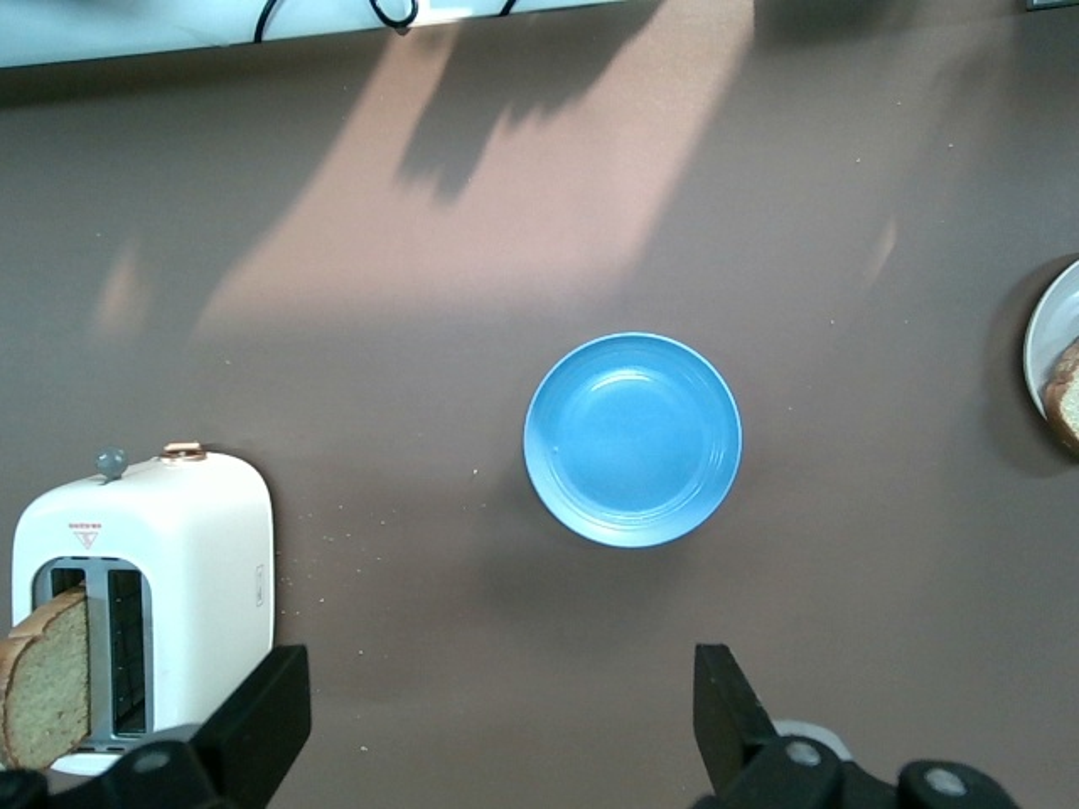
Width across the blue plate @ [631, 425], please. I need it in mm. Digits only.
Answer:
199
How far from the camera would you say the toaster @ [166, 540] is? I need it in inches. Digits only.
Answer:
18.6
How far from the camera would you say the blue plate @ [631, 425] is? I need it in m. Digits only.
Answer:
0.616
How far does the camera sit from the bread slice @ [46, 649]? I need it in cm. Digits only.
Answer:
44.3
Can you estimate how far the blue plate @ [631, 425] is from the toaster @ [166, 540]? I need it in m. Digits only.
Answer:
0.393
